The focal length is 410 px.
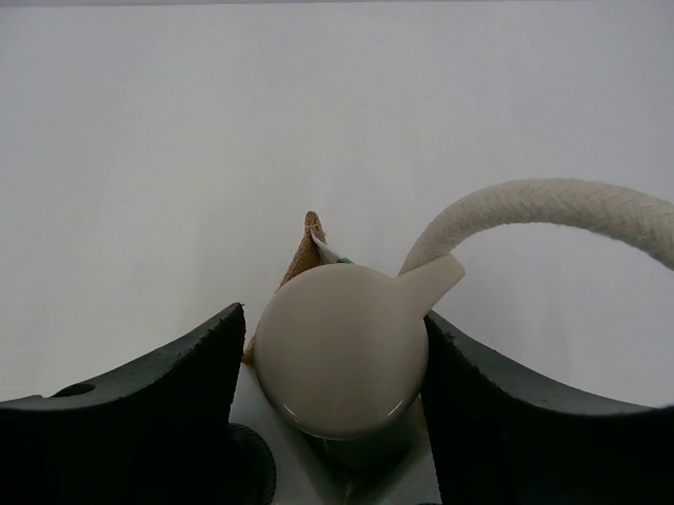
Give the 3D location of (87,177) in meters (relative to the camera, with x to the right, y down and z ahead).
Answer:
(-0.236, -0.075, 0.387)

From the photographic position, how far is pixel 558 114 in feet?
1.24

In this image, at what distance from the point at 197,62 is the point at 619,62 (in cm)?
42.3

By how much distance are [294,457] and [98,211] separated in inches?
12.70

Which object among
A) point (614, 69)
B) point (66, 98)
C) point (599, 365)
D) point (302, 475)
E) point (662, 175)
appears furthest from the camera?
point (66, 98)

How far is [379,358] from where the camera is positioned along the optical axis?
11.2 centimetres

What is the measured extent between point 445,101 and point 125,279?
0.33 m

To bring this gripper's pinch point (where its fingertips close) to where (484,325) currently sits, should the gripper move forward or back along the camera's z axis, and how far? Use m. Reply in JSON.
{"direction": "forward", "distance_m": 0.162}

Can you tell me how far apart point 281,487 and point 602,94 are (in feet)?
1.41

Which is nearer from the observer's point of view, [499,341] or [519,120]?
[499,341]

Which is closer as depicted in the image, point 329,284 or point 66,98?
point 329,284

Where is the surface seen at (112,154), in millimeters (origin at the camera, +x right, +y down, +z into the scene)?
(-217, -99, 395)

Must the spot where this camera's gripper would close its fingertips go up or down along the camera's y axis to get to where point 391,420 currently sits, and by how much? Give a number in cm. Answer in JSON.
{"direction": "down", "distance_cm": 2.3}

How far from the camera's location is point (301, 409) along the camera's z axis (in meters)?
0.11

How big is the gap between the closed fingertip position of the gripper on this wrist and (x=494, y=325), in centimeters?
20.6

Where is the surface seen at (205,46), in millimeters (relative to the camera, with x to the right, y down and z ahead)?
(-141, -226, 441)

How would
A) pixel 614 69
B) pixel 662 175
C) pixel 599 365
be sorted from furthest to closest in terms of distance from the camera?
1. pixel 614 69
2. pixel 662 175
3. pixel 599 365

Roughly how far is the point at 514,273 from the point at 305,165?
20.0cm

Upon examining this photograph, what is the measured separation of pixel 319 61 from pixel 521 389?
1.360 ft

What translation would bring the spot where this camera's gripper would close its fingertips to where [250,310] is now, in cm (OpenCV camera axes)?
(-6.5, 2.3, 17.8)

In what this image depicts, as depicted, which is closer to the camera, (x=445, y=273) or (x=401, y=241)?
(x=445, y=273)

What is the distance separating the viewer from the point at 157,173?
0.38m

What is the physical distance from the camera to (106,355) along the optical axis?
0.32 meters

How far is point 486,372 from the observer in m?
0.09

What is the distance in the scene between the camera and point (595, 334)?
30.3 cm

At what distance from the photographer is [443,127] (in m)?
0.38

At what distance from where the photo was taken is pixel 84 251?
1.172ft
